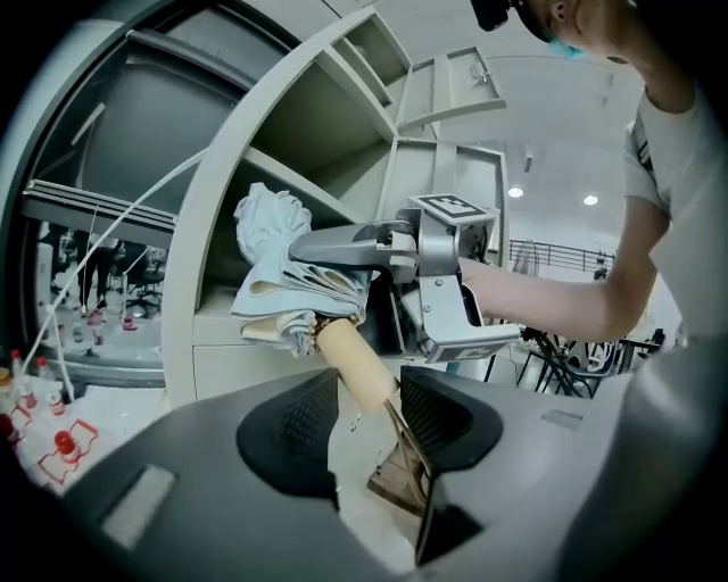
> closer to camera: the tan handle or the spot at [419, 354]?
The tan handle.
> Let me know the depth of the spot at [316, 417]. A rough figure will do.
8cm.
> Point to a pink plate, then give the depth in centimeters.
No pink plate in this image.
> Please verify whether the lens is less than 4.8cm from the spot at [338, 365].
No.
